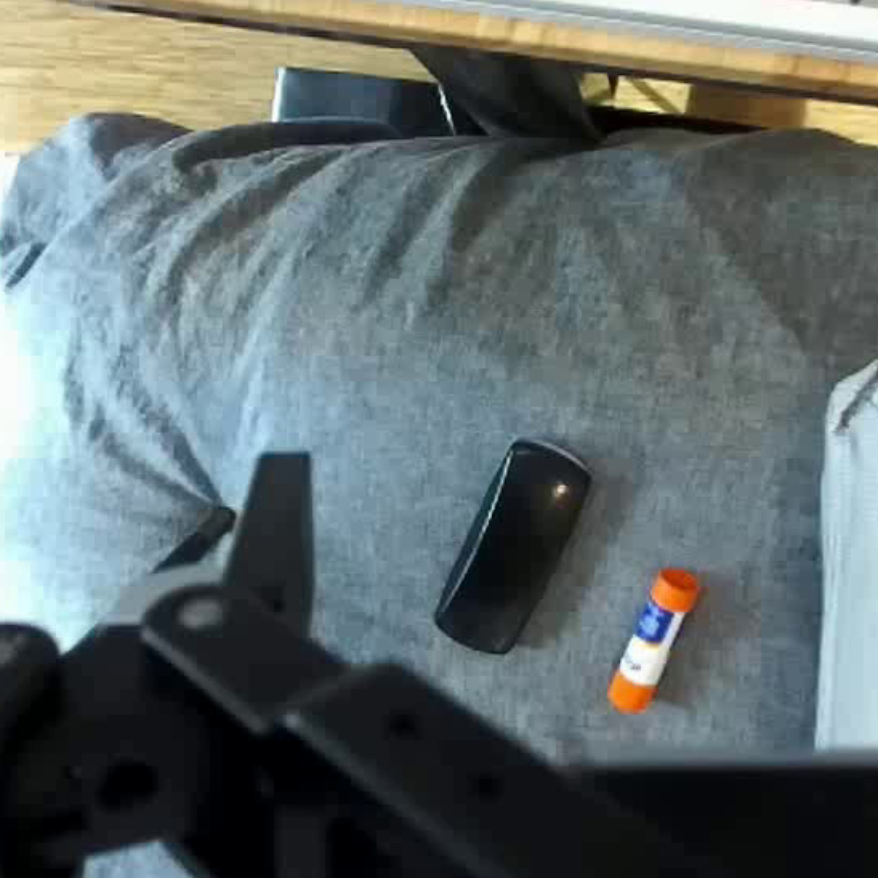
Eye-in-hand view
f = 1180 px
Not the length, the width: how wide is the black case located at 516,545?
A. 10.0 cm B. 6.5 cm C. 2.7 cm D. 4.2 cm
B.
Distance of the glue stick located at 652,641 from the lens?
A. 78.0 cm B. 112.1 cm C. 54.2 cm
A.
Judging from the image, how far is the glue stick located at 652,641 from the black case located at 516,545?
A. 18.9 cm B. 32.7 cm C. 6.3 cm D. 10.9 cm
D.
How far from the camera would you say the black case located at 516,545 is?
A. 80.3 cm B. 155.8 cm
A.
